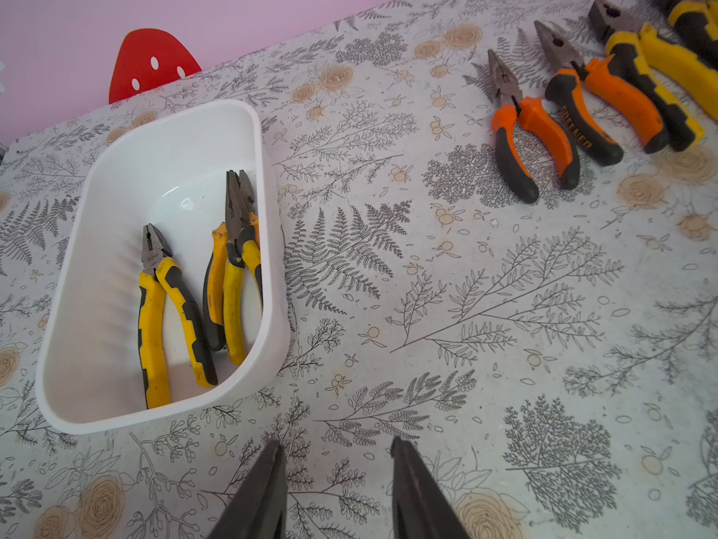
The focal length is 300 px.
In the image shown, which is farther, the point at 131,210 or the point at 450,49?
the point at 450,49

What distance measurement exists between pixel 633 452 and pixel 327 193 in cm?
26.5

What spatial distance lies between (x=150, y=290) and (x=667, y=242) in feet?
1.272

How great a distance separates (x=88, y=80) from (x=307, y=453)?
53.5cm

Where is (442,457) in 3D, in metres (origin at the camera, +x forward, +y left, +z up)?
(0.181, -0.050, -0.107)

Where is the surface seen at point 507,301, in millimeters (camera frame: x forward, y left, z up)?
(213, -102, -21)

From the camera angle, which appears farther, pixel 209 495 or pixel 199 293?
pixel 199 293

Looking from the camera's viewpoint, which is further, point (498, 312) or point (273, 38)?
point (273, 38)

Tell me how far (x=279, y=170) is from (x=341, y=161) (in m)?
0.064

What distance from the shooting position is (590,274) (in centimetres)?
21.0

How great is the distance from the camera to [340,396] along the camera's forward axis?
8.12 inches

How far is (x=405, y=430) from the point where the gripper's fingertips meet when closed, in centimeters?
11.1

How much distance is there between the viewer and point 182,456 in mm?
209

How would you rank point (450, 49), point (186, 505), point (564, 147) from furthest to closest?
point (450, 49), point (564, 147), point (186, 505)

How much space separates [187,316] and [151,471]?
106 mm

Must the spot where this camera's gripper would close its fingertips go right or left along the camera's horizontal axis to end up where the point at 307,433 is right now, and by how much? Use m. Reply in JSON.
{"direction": "left", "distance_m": 0.031}

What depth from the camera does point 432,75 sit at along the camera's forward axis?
0.320 m

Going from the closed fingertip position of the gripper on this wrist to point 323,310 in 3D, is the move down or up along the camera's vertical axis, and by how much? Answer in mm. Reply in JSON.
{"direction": "up", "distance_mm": 23}

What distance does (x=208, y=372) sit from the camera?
0.702 ft

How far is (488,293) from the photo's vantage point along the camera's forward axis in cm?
21.7

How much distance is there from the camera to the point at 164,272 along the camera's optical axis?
252 millimetres

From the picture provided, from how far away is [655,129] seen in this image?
0.235 m

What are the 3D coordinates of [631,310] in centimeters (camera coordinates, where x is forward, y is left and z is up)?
(19.7, -17.1, -2.5)

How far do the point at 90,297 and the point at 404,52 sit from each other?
0.375 m

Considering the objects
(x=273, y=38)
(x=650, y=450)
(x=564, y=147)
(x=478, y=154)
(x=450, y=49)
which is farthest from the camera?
(x=273, y=38)

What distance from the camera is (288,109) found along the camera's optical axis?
0.344 meters

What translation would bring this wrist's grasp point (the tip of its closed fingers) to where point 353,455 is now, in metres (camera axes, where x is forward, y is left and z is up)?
(0.096, 0.000, -0.058)
